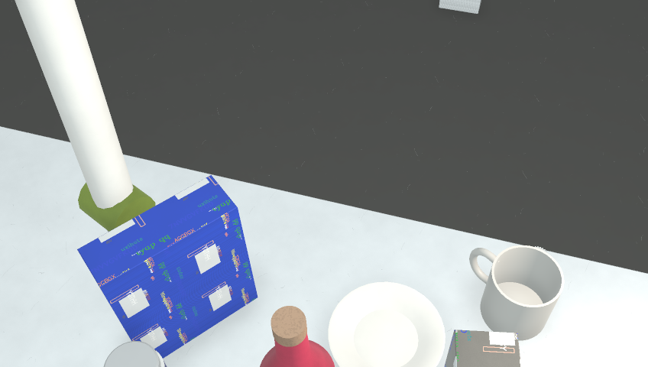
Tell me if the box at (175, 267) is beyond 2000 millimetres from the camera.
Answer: no
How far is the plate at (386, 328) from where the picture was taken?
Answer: approx. 893 millimetres
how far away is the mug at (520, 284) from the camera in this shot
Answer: approx. 926 millimetres
